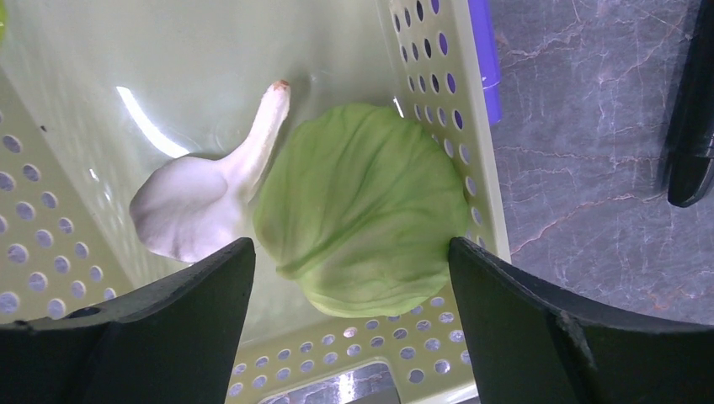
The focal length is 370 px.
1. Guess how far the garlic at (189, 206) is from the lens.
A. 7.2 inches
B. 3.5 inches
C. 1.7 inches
A.
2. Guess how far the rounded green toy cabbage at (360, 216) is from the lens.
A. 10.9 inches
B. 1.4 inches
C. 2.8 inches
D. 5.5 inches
D.
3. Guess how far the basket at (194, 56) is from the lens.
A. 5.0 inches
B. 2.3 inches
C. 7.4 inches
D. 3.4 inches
C.
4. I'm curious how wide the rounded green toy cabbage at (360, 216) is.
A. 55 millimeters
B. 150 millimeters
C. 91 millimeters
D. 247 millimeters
C.
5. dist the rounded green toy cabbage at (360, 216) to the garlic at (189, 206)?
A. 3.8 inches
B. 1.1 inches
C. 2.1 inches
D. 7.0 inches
A.
